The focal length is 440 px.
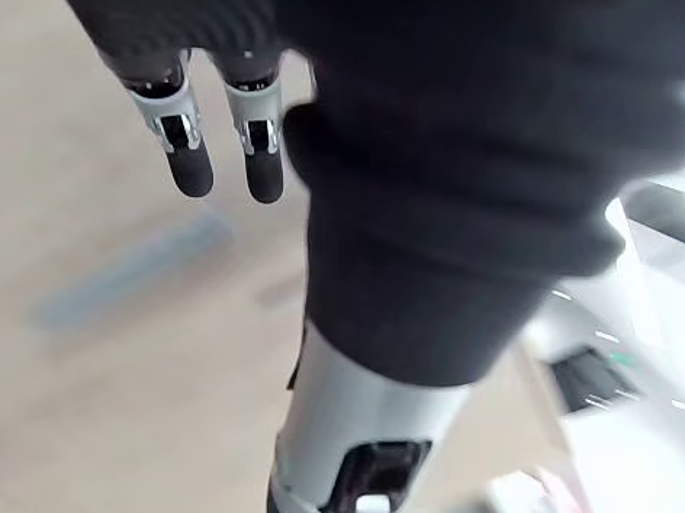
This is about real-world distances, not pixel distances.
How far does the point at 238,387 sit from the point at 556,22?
1.753 feet

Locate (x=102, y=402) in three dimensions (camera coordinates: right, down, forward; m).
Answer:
(-0.298, 0.181, 0.521)

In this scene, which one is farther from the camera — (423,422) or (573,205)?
(423,422)

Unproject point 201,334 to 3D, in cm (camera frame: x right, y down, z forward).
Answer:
(-16.4, 9.0, 49.6)

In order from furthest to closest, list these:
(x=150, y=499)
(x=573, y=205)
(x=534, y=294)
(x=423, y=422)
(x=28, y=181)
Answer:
(x=150, y=499) → (x=28, y=181) → (x=423, y=422) → (x=534, y=294) → (x=573, y=205)

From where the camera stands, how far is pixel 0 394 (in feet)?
1.68

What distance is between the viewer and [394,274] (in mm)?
74

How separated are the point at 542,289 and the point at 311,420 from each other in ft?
0.23

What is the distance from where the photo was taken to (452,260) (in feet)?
0.23

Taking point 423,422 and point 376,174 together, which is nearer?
point 376,174

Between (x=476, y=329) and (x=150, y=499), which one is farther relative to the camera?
(x=150, y=499)

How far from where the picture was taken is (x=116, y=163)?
42.7 centimetres

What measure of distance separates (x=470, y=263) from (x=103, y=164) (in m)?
0.44

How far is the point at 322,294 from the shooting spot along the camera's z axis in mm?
108

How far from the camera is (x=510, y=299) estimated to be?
0.10m

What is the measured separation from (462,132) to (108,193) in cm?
45.3

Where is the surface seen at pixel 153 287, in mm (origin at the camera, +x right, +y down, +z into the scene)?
(-208, 34, 471)

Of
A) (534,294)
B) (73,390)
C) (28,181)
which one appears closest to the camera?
(534,294)

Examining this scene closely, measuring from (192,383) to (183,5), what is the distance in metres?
0.52

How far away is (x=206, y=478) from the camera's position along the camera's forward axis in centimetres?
57.6

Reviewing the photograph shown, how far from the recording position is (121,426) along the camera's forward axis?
53.3 cm

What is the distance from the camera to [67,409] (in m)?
0.52

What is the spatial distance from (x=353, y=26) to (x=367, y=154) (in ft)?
0.06
